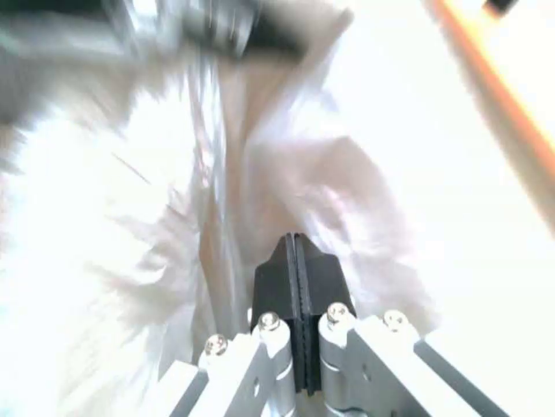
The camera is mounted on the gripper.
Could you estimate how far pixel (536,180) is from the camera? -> Estimated at 0.207 m.
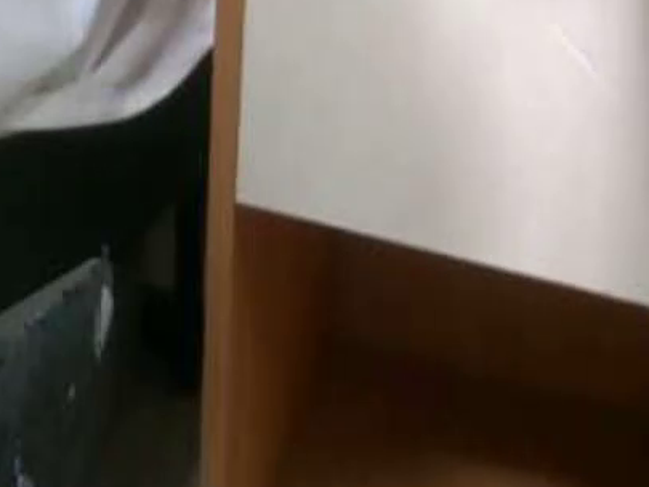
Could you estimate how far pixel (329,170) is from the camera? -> Estimated at 0.330 m.
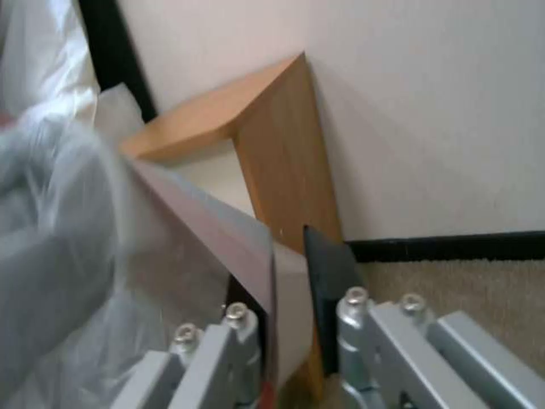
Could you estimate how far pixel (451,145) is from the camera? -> Estimated at 0.560 m.
